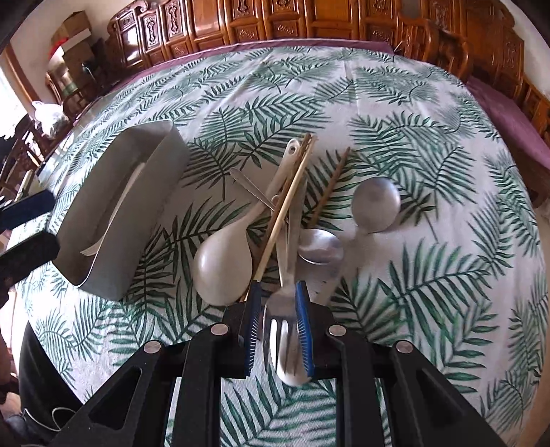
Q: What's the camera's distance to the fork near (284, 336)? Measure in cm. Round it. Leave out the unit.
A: 13
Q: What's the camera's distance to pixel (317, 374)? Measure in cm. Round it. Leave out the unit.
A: 6
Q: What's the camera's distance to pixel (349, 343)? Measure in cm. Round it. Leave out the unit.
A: 7
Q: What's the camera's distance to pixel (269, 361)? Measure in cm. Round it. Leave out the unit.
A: 14
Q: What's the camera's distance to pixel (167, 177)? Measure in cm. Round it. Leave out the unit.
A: 22
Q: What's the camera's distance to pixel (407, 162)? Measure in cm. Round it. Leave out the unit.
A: 21
